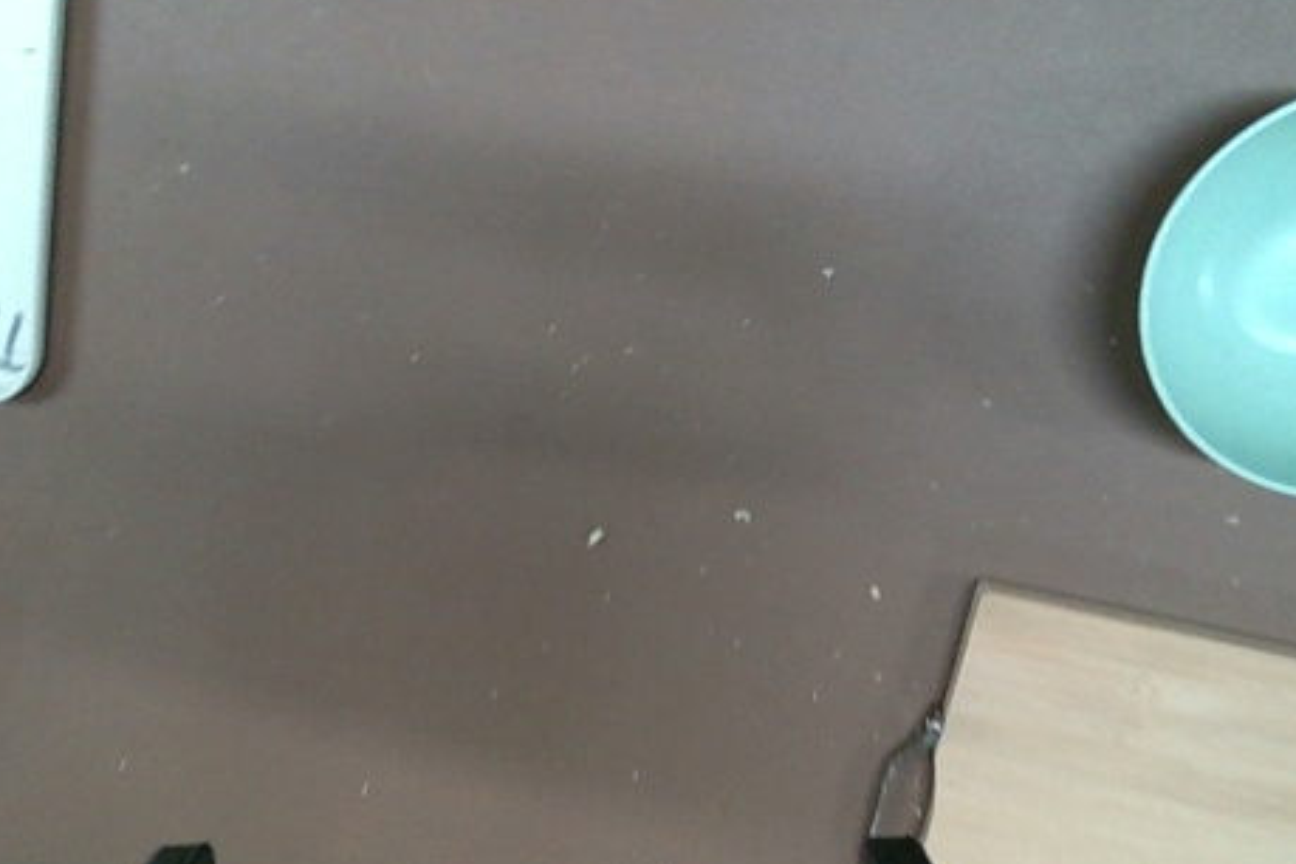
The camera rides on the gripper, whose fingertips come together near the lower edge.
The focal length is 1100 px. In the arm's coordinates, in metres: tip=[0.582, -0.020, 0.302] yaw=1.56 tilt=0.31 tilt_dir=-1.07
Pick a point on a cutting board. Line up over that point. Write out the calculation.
Cutting board: pixel (1190, 820)
Going straight down, the gripper lands at: (780, 415)
Offset right in the image: about 0.171 m
Offset up in the image: about -0.156 m
Image right, in the arm's axes = (cos(yaw), sin(yaw)) = (cos(1.56), sin(1.56)) = (0.011, 1.000)
Image up, in the arm's axes = (-sin(yaw), cos(yaw)) = (-1.000, 0.011)
Move = offset right * image right + offset up * image up = 0.171 * (0.011, 1.000) + (-0.156) * (-1.000, 0.011) = (0.158, 0.169) m
Goal = tip + move = (0.582, -0.020) + (0.158, 0.169) = (0.740, 0.149) m
Length of the move = sqrt(0.158^2 + 0.169^2) = 0.231 m
Lined up before moving (within 0.02 m)? 0.231 >= 0.02, so no
